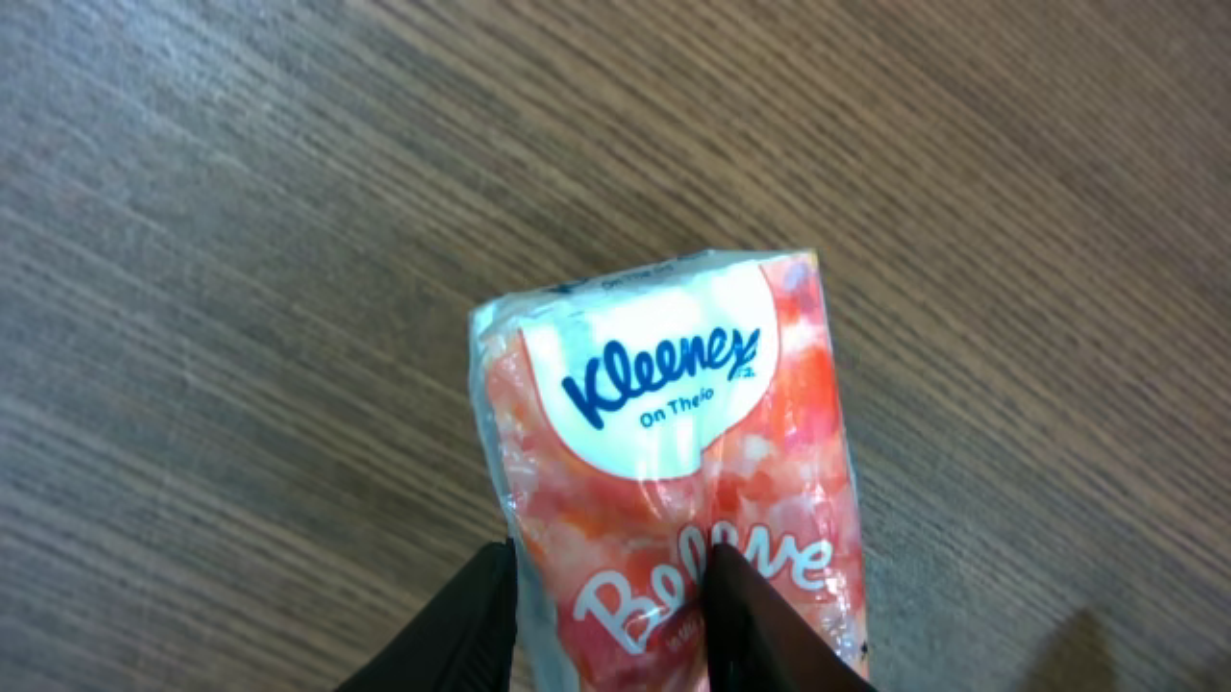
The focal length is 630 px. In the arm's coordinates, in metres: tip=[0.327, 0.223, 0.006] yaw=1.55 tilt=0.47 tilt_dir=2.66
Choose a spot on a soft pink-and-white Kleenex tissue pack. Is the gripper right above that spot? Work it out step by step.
Soft pink-and-white Kleenex tissue pack: pixel (672, 462)
Spot straight below the gripper: (607, 573)
Error right in the image ≈ 0.005 m
Error up in the image ≈ 0.020 m
Image right, in the arm's axes = (cos(yaw), sin(yaw)) = (cos(1.55), sin(1.55)) = (0.021, 1.000)
Image up, in the arm's axes = (-sin(yaw), cos(yaw)) = (-1.000, 0.021)
Move = error right · image right + error up · image up = 0.005 · (0.021, 1.000) + 0.020 · (-1.000, 0.021) = (-0.020, 0.005) m
New position = tip + move = (0.327, 0.223) + (-0.020, 0.005) = (0.307, 0.228) m
Length of the move = √((-0.020)² + 0.005²) = 0.021 m
Lined up (within 0.02 m)? 0.021 ≥ 0.02, so no
